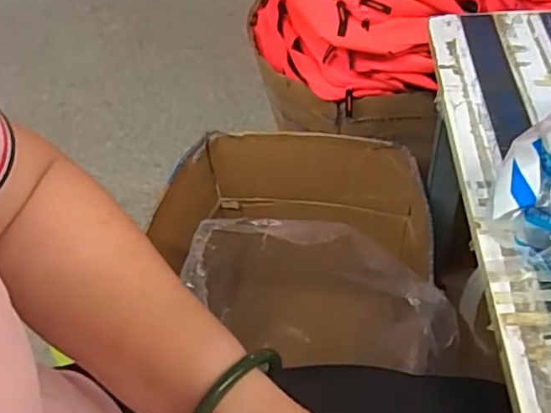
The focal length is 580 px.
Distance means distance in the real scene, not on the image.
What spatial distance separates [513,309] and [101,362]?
28.6cm

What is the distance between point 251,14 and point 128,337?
3.211ft

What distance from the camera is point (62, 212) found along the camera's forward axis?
354mm

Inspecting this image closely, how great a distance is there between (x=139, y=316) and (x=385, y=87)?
2.350 feet

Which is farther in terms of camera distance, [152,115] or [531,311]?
[152,115]

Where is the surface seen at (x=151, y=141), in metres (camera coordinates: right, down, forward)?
(-0.352, -0.195, 1.691)

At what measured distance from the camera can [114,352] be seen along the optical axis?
1.105 ft

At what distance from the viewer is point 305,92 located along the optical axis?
101.9 cm

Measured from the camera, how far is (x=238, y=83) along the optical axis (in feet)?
6.484

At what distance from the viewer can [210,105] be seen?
72.02 inches

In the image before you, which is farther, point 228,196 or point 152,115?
point 152,115

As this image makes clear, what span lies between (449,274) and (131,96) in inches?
52.77

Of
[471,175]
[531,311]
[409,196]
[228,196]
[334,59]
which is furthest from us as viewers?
[228,196]

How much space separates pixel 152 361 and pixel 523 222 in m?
0.311

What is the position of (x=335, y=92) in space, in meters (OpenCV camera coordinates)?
(0.102, -0.194, 0.961)

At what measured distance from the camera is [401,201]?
1.044 m

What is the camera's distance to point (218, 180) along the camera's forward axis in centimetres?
109.6

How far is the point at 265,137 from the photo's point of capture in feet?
3.218

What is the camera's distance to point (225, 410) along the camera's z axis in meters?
0.302

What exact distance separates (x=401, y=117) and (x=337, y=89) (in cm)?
13.3

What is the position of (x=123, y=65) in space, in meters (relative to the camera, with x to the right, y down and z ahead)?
(-0.540, -0.512, 2.080)

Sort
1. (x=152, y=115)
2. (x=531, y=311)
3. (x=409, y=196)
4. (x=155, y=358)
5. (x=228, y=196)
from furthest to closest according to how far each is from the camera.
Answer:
(x=152, y=115), (x=228, y=196), (x=409, y=196), (x=531, y=311), (x=155, y=358)

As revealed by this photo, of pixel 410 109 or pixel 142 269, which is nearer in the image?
pixel 142 269
